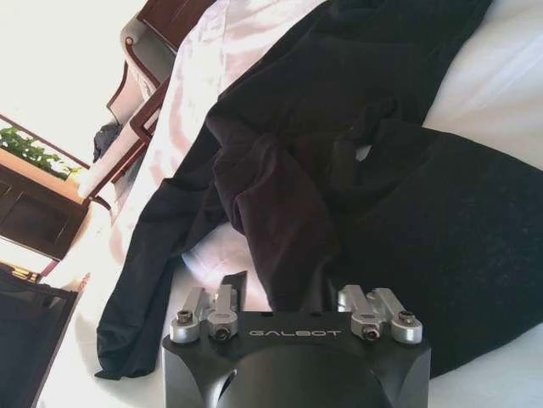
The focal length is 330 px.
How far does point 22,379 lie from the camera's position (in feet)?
8.311

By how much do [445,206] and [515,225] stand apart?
0.036m

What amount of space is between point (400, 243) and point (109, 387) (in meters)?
0.319

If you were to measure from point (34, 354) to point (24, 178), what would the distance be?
8.351 feet

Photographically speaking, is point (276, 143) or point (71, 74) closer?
point (276, 143)

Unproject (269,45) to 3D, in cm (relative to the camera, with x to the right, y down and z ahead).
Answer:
(0.3, -28.7, 59.2)

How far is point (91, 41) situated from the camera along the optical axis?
319.4 cm

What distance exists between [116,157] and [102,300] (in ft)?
10.343

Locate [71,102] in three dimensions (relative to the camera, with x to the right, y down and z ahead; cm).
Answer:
(-212.7, -112.8, 358.7)

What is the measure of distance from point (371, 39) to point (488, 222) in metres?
0.257

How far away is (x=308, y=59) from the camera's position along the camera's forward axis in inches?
15.39

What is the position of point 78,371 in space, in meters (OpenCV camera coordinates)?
(-0.229, 0.199, 0.399)

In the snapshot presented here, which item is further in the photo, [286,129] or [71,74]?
[71,74]

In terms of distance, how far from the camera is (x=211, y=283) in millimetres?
325

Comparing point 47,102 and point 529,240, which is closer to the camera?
point 529,240

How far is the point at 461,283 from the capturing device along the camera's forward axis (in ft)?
0.555

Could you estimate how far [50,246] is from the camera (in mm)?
4186

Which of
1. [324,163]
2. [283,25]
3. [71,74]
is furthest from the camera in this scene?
[71,74]

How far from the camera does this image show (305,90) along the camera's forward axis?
1.209 feet

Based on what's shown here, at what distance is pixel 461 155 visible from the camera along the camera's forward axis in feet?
0.658

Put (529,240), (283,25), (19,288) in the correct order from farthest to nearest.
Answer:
(19,288) → (283,25) → (529,240)

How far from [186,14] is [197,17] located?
0.335 ft

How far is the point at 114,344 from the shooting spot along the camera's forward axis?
345 mm
